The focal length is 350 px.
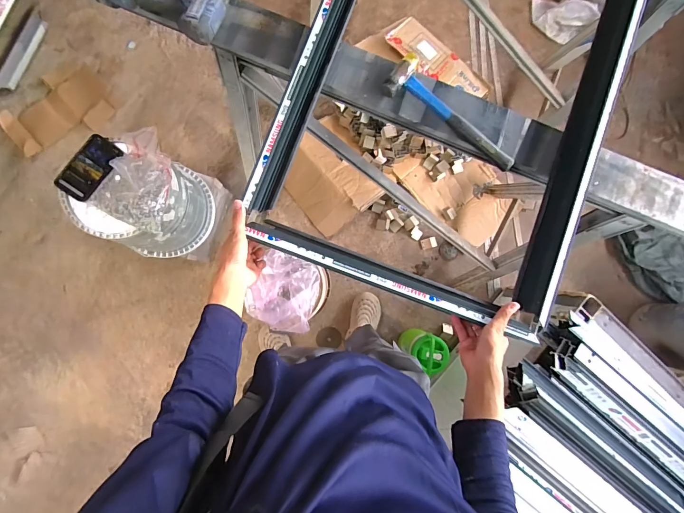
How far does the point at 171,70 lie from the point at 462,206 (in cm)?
136.1

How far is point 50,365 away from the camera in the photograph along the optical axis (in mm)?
1379

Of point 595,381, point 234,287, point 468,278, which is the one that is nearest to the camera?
point 234,287

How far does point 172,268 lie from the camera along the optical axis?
1.415 meters

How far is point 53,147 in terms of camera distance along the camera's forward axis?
1.417 m

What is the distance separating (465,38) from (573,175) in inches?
45.43

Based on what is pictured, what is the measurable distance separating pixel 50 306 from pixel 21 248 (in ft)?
0.866

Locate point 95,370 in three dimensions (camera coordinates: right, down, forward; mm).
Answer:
(-991, 460, 1394)

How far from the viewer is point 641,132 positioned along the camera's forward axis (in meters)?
1.429

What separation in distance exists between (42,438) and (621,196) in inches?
80.67

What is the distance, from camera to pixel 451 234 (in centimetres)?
106.5

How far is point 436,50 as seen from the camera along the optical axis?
48.56 inches

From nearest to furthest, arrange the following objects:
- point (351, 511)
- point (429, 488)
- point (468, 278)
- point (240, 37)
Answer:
point (351, 511)
point (429, 488)
point (240, 37)
point (468, 278)

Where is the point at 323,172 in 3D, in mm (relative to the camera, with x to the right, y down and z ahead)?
(-74, -330, 1364)

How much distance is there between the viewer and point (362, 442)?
30.8cm

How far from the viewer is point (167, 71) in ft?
4.804

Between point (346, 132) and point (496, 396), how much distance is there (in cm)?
121.0

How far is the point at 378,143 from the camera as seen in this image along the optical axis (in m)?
1.426

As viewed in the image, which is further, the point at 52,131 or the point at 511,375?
the point at 52,131

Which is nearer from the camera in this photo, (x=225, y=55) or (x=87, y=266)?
(x=225, y=55)

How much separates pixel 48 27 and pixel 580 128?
198.8cm

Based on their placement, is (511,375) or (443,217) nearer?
(511,375)

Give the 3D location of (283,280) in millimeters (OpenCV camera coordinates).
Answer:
(-181, 74, 1070)
